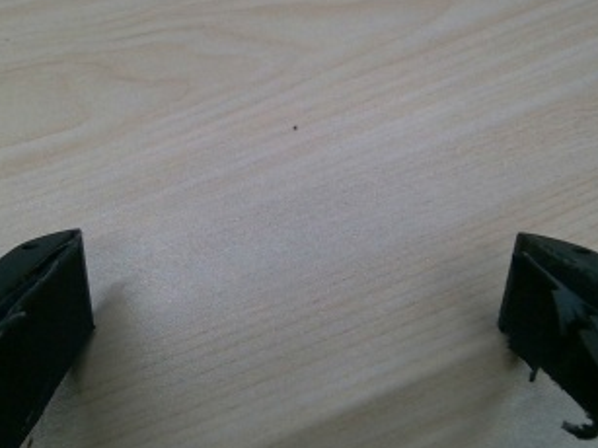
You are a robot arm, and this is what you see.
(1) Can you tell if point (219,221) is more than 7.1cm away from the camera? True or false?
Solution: True
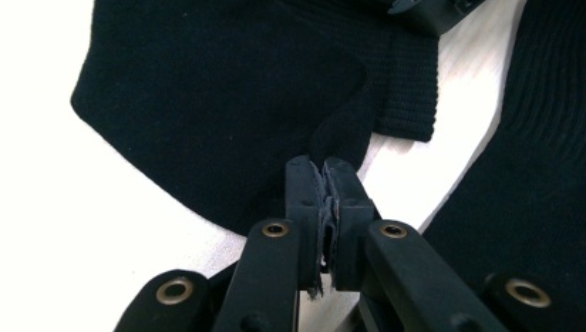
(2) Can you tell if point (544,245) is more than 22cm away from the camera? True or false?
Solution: False
